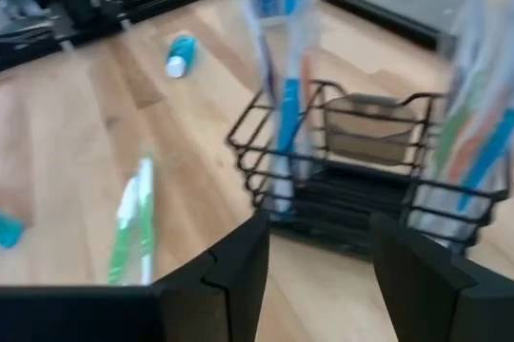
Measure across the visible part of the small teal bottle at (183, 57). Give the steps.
True size ≈ 3.7 cm
Edge pixels: (168, 53), (193, 60)
Size in pixels = √((193 − 168)² + (60 − 53)²) = 26 px
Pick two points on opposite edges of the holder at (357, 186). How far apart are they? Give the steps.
True size ≈ 11.5 cm
Edge pixels: (357, 255), (376, 97)
Size in pixels = √((376 − 357)² + (255 − 97)²) = 159 px
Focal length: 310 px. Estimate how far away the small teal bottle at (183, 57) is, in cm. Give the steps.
Distance from the camera = focal length × true size / size in pixels = 310 × 3.7 / 26 = 44.1 cm
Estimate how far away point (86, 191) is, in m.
0.317
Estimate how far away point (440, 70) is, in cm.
37.3
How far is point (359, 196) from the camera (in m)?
0.261
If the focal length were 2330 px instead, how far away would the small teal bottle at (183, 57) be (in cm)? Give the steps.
Distance from the camera = focal length × true size / size in pixels = 2330 × 3.7 / 26 = 331.6 cm
